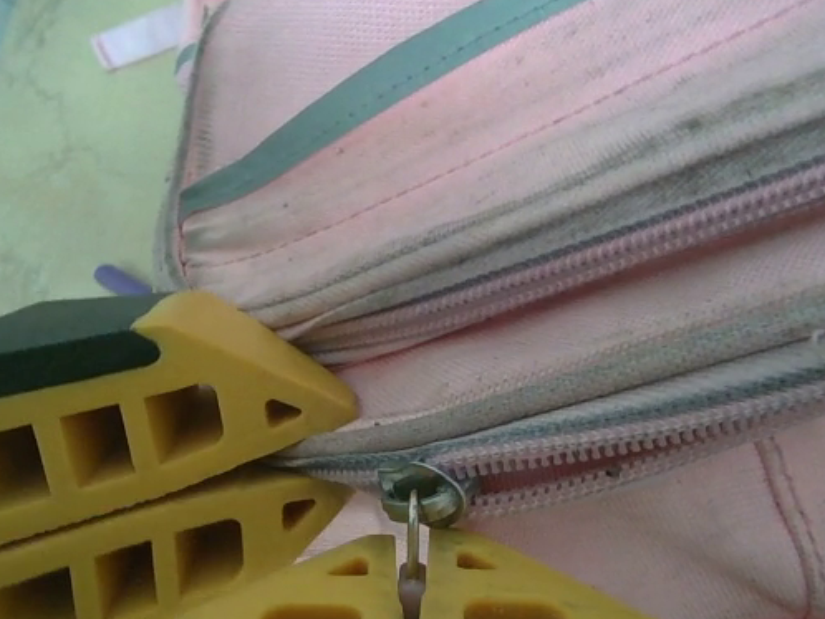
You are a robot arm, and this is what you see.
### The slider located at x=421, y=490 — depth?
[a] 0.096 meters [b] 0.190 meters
a

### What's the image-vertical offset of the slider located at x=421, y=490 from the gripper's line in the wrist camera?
0.008 meters up

